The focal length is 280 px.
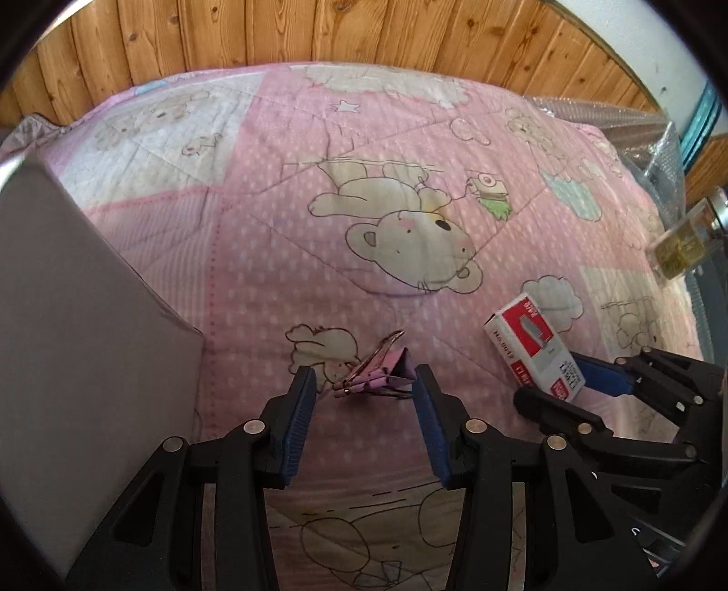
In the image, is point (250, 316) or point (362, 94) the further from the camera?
point (362, 94)

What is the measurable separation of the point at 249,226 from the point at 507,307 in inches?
6.23

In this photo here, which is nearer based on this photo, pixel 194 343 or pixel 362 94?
pixel 194 343

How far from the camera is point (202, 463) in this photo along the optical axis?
6.3 cm

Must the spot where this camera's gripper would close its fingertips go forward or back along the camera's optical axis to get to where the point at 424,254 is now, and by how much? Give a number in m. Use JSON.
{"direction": "forward", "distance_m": 0.034}

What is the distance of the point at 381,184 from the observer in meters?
0.184

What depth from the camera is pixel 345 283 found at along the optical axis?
150 millimetres

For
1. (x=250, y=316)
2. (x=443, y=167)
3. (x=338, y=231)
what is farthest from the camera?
(x=443, y=167)

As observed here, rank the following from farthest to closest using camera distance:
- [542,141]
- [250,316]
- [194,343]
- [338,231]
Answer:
1. [542,141]
2. [338,231]
3. [250,316]
4. [194,343]

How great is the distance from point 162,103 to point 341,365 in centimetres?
36.1

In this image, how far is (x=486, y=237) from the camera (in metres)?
0.180

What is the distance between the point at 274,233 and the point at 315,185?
47mm

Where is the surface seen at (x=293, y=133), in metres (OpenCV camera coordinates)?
(-0.055, -0.138, 0.197)

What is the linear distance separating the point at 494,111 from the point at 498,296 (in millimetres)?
297

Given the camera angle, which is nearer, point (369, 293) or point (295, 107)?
point (369, 293)

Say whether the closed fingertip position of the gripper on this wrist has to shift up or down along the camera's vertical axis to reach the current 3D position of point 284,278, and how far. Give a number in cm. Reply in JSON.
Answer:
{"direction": "up", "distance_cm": 4.7}

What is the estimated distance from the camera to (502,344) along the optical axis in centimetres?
14.3

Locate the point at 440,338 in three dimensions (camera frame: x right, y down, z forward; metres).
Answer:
(0.043, 0.020, 0.145)

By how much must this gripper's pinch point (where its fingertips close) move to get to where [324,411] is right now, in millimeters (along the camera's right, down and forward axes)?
(-17, 16, -8)

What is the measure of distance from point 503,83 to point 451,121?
24.1 centimetres

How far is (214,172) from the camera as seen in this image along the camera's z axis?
0.559 feet

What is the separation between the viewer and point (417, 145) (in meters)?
0.212

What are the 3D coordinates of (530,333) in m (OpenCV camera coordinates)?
(0.097, 0.018, 0.138)

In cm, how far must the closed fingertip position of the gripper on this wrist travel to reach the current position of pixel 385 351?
1.7

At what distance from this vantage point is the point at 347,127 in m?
0.210

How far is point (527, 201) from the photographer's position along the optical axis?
8.21 inches

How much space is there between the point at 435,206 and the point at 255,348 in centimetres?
14.8
